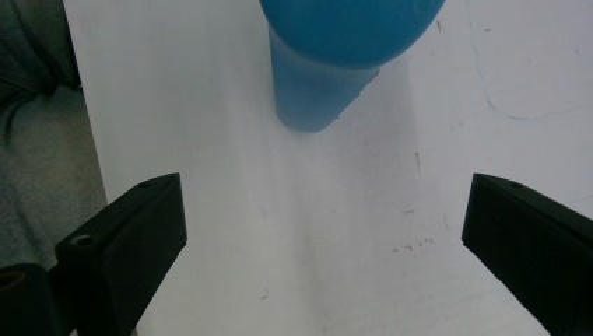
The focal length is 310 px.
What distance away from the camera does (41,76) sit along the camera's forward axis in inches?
14.71

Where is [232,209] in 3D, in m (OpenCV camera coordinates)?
(-0.048, 0.032, 0.232)

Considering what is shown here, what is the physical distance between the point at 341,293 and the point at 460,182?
0.127m

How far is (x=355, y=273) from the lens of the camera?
0.773 ft

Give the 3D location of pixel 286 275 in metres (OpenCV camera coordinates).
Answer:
(-0.008, 0.083, 0.234)

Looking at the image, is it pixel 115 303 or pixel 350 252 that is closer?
pixel 115 303

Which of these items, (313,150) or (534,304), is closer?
(534,304)

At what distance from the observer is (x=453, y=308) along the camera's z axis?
0.239 meters

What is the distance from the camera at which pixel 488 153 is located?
0.239 m

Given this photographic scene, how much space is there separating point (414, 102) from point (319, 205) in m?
0.108

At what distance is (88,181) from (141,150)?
0.123m

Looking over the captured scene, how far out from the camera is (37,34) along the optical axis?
0.370 m

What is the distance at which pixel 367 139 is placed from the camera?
23.5 cm

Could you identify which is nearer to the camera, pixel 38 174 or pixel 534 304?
pixel 534 304

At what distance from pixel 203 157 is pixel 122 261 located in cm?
17.2

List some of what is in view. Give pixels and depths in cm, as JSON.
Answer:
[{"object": "blue bottle", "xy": [329, 63], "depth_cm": 7.8}]

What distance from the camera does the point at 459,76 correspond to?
23.7cm

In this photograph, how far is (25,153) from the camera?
29.8cm
